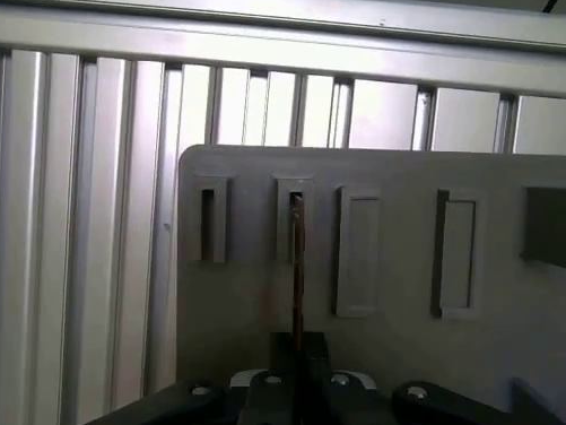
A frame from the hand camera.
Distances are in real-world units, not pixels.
Let me check the distance from point (x=19, y=128) to point (x=305, y=270). Roughly is fine. Reply in plain English. Answer: Around 6 inches, point to point.
Estimate depth: point (x=305, y=270). Roughly is fine. Reply in plain English. Answer: Roughly 8 inches.
depth from camera for point (x=203, y=64)
Roughly is fine. Reply in plain English. Answer: The camera is 8 inches from point (x=203, y=64).
Tell me the distance from the viewpoint to point (x=460, y=102). Roughly is fine. Reply in plain English. Answer: It's about 8 inches away.
How far back from the lens is point (x=83, y=183)? Roughly is fine. Reply in plain English. Answer: The depth is 8 inches.
Let me know whether point (x=424, y=43) is farther from the camera than 10 inches. Answer yes or no. Answer: no
